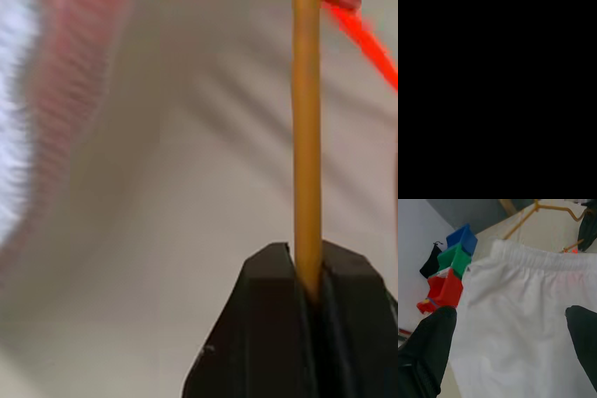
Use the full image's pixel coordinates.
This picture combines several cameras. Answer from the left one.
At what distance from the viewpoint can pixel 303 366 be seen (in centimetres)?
6.1

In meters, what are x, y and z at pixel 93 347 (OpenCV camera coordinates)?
(-0.024, 0.035, 0.131)

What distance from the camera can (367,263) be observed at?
78mm

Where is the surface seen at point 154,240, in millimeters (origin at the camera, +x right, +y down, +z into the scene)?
(-10, 10, 137)

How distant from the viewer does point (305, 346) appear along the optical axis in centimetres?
6.4

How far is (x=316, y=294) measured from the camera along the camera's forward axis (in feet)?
0.248

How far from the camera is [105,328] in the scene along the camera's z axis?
131 millimetres

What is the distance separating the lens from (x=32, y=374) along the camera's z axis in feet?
0.422

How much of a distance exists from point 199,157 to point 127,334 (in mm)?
48

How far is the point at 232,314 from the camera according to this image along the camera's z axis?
7.1 cm

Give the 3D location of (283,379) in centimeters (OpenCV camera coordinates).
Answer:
(0.9, 2.0, 6.0)

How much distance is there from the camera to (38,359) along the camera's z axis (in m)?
0.129

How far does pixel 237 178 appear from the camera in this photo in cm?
14.6

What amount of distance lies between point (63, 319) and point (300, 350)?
0.261 ft
